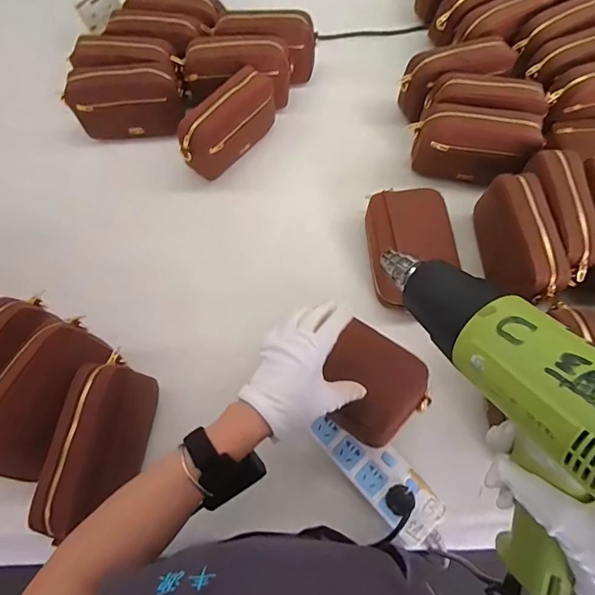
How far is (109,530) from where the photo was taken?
1.195 feet

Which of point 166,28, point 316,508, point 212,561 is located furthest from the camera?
point 166,28

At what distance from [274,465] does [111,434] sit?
0.217 meters

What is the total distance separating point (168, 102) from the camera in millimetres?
718

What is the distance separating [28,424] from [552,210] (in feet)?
2.533

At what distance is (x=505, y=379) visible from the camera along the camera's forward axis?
0.876 feet

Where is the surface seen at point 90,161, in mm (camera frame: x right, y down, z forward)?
(-401, -265, 774)

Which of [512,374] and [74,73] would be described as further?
[74,73]

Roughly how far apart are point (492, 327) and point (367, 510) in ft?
1.250

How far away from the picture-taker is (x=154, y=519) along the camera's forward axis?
376mm

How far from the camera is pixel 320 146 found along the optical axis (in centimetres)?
73.9

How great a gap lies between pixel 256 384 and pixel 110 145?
1.942 ft

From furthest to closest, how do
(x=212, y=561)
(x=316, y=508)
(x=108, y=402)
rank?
(x=316, y=508) → (x=108, y=402) → (x=212, y=561)

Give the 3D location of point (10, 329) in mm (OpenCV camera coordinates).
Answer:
(-370, 41, 525)

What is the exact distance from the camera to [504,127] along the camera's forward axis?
0.619 meters

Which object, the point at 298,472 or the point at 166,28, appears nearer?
the point at 298,472

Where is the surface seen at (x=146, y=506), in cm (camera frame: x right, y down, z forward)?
(-13.6, 18.7, 37.9)

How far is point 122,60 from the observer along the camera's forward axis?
0.701 m

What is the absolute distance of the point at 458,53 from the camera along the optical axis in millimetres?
679

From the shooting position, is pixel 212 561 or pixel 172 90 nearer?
pixel 212 561

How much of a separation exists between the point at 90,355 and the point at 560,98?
0.850m

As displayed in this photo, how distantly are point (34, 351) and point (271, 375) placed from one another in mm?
309

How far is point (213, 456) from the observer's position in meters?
0.401
